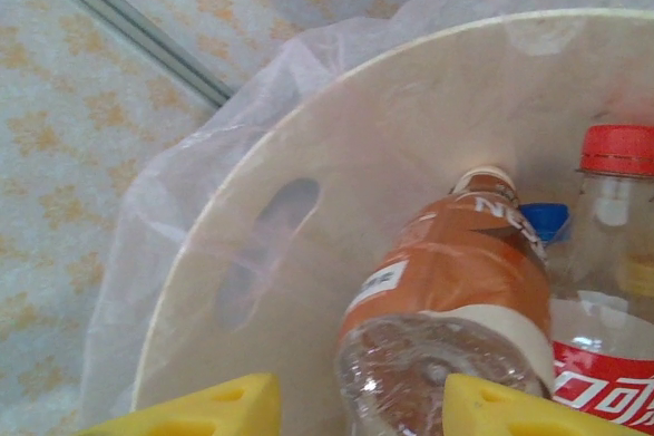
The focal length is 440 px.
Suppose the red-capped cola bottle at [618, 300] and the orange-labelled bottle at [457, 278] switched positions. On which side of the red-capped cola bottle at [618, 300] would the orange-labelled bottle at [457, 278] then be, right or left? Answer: right
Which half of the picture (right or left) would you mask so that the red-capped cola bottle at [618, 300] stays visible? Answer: left
